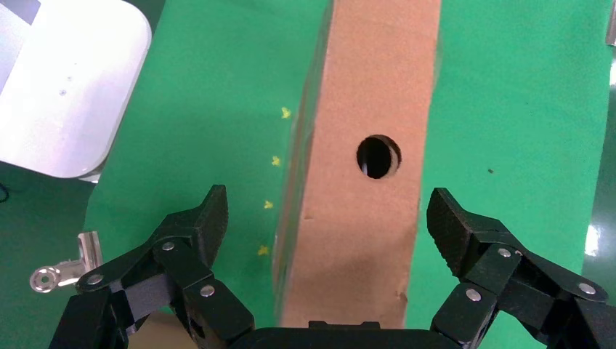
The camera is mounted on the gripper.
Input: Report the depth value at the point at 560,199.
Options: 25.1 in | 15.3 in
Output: 15.3 in
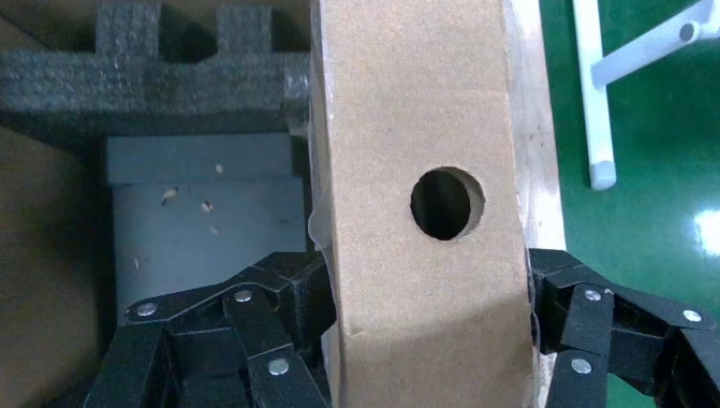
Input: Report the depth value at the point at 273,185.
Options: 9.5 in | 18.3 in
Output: 18.3 in
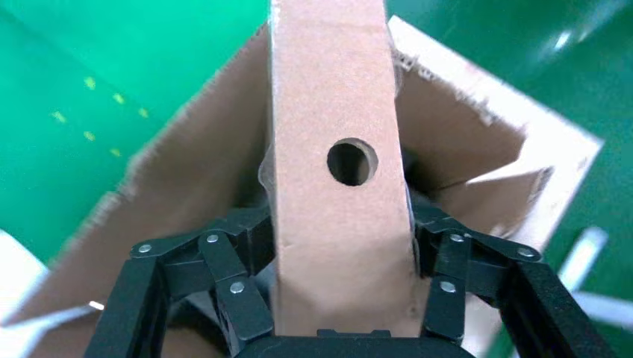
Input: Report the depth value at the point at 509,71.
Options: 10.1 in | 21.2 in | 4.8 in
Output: 21.2 in
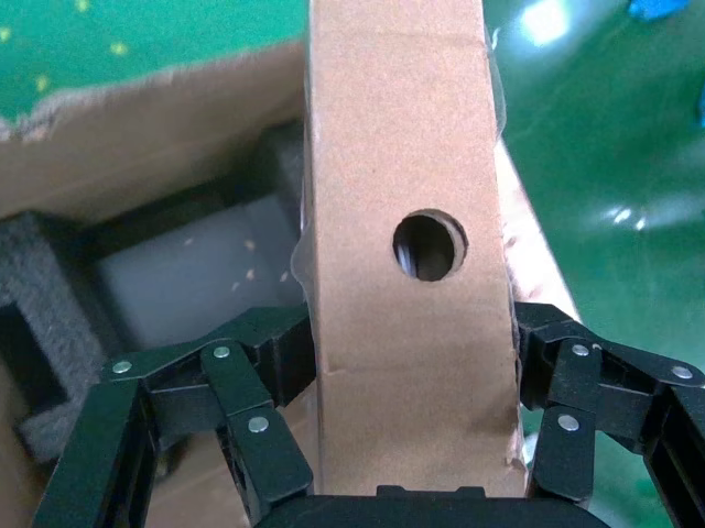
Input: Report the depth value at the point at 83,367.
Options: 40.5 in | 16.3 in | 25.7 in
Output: 16.3 in
